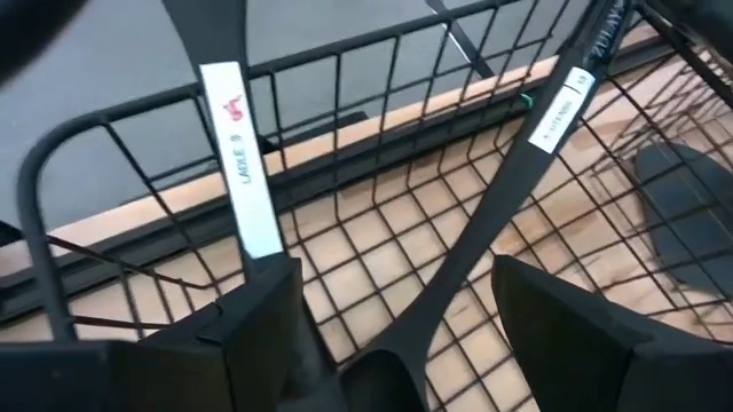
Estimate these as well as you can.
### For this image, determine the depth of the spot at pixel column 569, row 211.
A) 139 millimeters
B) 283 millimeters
B)

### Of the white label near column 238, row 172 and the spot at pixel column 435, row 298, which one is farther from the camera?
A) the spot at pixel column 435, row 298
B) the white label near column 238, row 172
A)

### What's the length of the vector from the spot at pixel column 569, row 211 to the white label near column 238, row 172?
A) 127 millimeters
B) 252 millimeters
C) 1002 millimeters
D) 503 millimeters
B)

